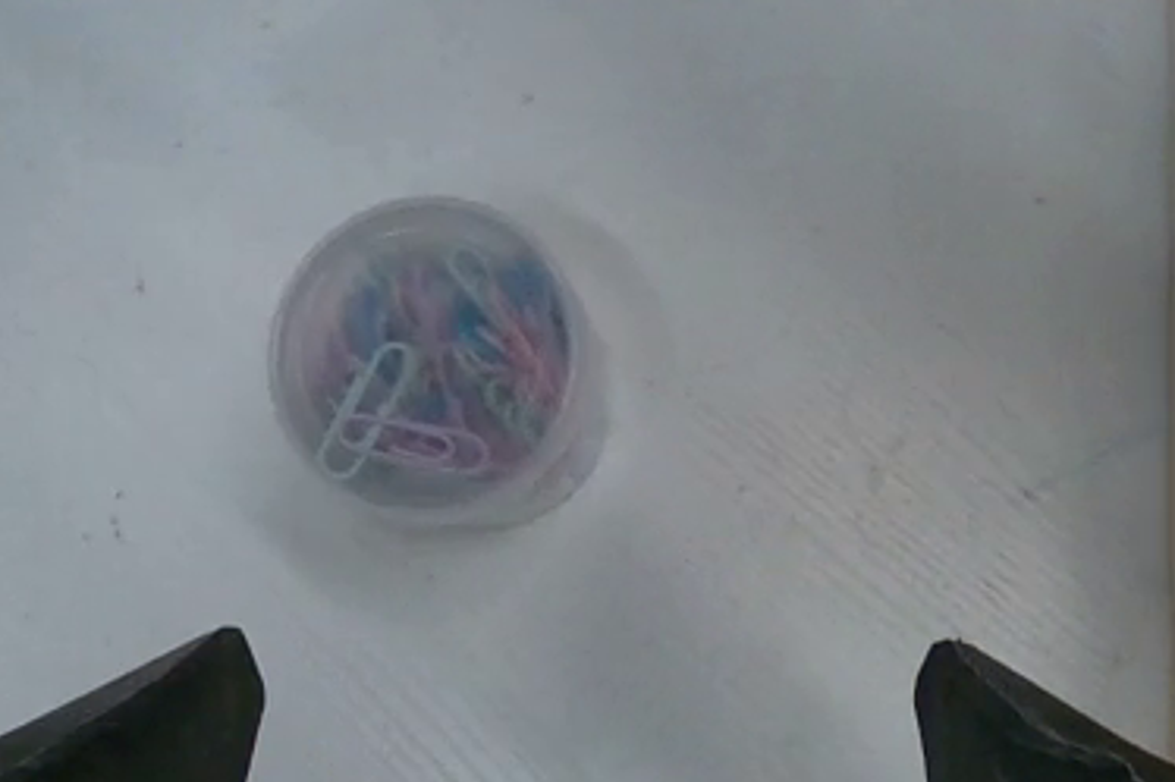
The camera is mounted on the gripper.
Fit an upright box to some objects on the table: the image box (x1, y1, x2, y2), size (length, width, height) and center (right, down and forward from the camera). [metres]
1. clear paper clip container: [270, 198, 606, 528], [0.071, 0.060, 0.042], [-0.031, -0.006, 0.260] m

